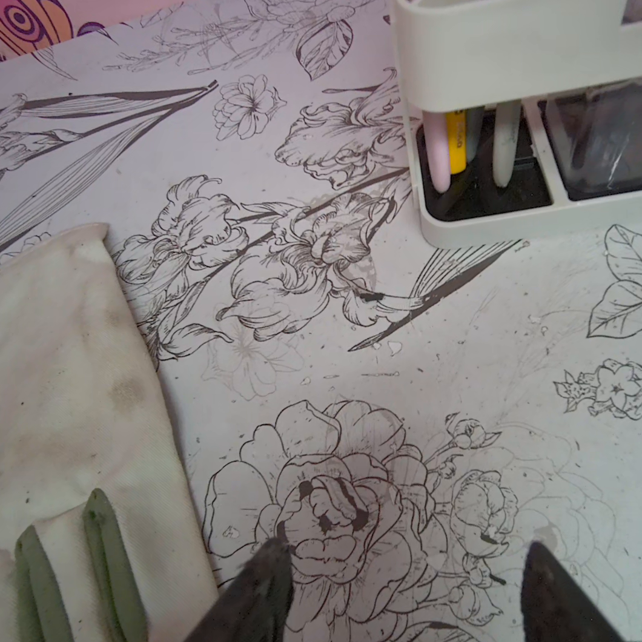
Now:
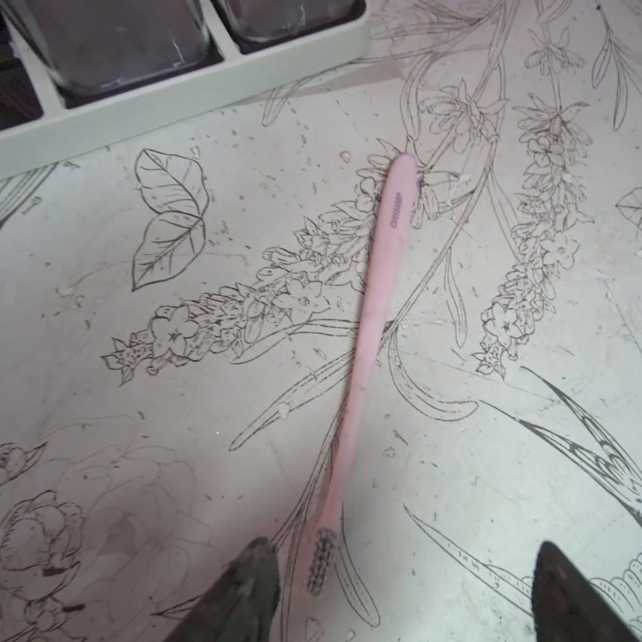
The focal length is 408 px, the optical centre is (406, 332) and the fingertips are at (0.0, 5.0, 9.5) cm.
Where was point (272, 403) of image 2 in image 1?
out of view
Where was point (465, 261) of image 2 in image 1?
out of view
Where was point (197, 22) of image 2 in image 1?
out of view
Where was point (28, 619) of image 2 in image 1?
[464, 566]
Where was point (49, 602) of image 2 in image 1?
[481, 562]
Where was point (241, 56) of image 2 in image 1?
out of view
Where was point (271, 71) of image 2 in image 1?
out of view
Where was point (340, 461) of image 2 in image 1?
out of view
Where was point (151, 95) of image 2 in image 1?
[639, 198]
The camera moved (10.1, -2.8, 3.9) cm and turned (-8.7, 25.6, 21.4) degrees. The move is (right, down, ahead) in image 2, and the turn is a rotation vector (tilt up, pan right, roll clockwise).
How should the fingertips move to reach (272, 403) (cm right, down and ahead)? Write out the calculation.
Same point in image 1: out of view, so can't triangulate
Depth ≈ 16.8 cm
Right of the camera ≈ -5.5 cm
Down from the camera ≈ 2.7 cm
From the fingertips = (right, down, depth) - fingertips = (-5.5, 2.7, 16.8) - (0.0, 5.0, 9.5) = (-5.5, -2.3, 7.3) cm
Between the fingers? no
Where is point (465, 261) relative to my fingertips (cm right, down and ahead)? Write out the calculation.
Same point in image 1: out of view, so can't triangulate
Depth ≈ 20.0 cm
Right of the camera ≈ 2.9 cm
Down from the camera ≈ -3.3 cm
From the fingertips = (right, down, depth) - fingertips = (2.9, -3.3, 20.0) - (0.0, 5.0, 9.5) = (2.9, -8.3, 10.5) cm
Between the fingers? no
